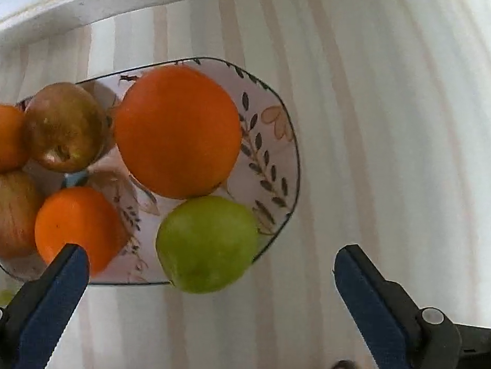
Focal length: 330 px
### Rotate this image 180 degrees: would the green fruit seen at 208,240 then appear higher than the orange seen at 176,122?
yes

### Starting a slow upward pan at the bottom of the picture, which would a viewer see before the other: the green fruit seen at 208,240 or the orange seen at 176,122?
the green fruit

